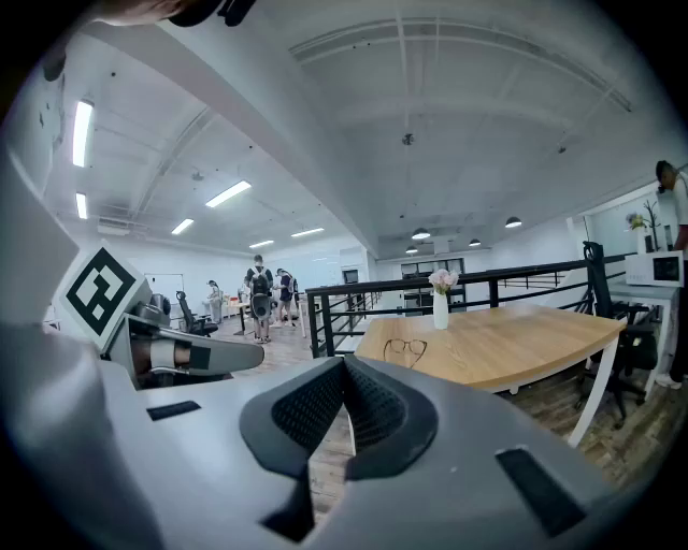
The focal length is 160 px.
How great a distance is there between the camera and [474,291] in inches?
228.02

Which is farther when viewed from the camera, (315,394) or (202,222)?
(202,222)

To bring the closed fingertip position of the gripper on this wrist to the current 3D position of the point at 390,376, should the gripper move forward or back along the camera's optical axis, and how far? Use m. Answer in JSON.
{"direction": "back", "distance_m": 0.030}

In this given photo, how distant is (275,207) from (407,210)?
3926 mm

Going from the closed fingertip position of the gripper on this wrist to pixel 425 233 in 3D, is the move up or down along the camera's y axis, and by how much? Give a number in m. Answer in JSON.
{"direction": "up", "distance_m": 1.218}

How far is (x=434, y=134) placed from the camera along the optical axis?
2.06 meters

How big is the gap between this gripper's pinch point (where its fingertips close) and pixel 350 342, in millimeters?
2445

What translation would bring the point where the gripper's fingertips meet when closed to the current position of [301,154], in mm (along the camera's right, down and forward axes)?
(-395, -1154, 1125)

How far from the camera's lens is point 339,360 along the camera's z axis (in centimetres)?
10.3

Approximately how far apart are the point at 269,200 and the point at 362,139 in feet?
9.52

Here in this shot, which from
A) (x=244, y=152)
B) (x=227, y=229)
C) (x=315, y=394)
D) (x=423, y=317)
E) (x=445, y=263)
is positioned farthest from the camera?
(x=445, y=263)

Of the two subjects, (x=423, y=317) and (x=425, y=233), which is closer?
(x=423, y=317)

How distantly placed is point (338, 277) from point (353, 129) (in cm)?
423.6

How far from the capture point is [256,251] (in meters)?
5.57

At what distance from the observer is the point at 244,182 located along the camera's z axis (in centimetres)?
217.7

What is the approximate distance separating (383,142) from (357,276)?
4101 mm

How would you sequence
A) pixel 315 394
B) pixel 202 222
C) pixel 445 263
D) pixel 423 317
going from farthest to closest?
1. pixel 445 263
2. pixel 202 222
3. pixel 423 317
4. pixel 315 394

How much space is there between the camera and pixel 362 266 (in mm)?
5694

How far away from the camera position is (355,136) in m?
2.17

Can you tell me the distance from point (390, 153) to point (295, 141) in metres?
2.19

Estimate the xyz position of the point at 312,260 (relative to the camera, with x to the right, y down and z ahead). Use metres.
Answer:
(-1.181, -0.543, 5.551)

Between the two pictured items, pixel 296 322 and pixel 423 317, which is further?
pixel 296 322

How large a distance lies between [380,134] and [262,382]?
10.568ft

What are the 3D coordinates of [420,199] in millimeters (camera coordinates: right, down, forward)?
(2059, -2124, 3999)

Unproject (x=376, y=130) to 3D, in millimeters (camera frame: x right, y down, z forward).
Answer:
(489, -2334, 2054)

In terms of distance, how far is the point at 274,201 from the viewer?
400.2 cm

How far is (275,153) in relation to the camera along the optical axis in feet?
3.66
